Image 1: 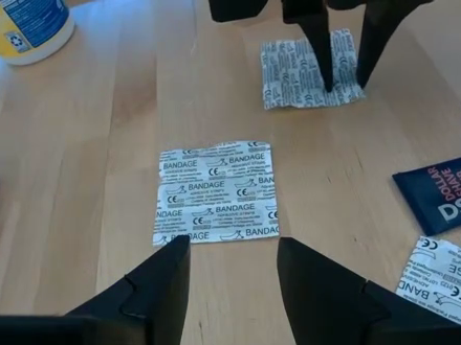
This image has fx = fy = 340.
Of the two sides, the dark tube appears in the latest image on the right.
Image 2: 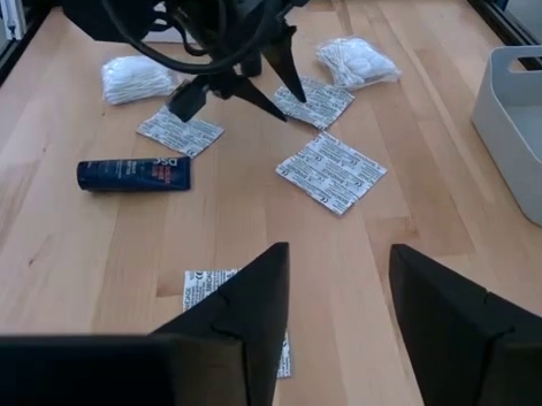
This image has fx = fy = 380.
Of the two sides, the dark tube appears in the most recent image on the left.
